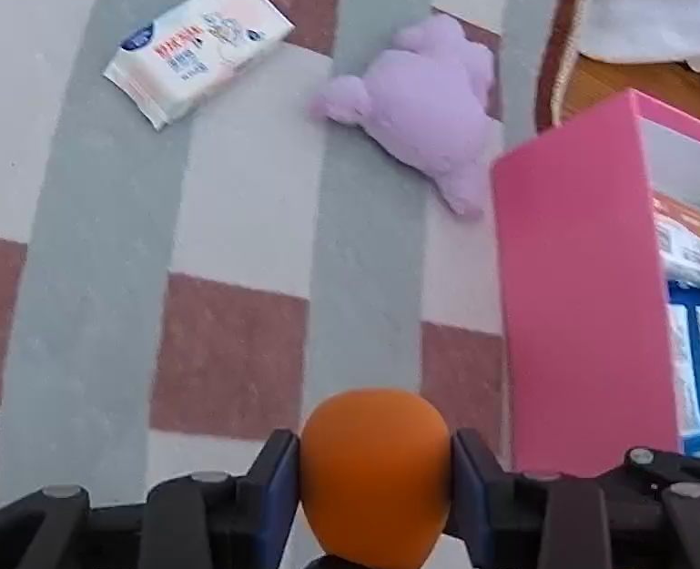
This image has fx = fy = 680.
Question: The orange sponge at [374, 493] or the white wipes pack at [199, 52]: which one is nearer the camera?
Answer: the orange sponge

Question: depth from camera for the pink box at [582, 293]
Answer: 323 mm

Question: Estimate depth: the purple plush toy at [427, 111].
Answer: 337 mm

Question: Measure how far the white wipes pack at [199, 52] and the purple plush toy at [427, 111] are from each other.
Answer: 117 mm

